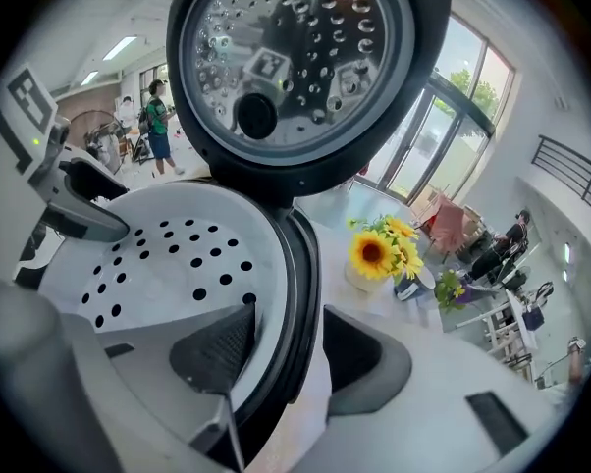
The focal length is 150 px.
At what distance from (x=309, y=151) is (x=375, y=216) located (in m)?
2.414

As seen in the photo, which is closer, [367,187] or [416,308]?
[416,308]

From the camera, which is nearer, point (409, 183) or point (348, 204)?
point (348, 204)

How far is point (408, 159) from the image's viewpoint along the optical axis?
238.1cm

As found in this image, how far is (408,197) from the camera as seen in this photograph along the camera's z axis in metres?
2.868

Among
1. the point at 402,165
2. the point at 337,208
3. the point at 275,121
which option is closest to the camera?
the point at 275,121

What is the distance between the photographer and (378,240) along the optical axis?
256mm

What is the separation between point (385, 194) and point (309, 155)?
3588 mm

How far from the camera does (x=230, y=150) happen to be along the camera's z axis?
5.87 inches

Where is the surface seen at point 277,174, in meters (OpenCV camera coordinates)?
(-0.019, -0.065, 0.147)

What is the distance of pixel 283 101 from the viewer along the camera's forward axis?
4.12 inches

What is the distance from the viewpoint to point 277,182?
15.4 centimetres

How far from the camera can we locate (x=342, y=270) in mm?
351

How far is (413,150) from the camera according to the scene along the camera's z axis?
88.07 inches

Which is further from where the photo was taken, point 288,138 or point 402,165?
point 402,165

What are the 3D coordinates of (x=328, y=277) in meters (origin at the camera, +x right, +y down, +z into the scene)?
(0.075, 0.092, 0.327)

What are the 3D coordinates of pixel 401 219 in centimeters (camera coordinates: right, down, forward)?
(191.3, -30.7, 237.4)

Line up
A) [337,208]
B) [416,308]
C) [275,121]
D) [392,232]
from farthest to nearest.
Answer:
[337,208] > [416,308] > [392,232] > [275,121]

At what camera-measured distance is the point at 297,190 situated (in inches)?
6.10

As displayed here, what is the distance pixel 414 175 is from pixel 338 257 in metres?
3.503

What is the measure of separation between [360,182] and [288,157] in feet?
11.122

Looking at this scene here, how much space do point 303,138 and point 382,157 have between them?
332.9 cm

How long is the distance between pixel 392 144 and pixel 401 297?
10.525 ft
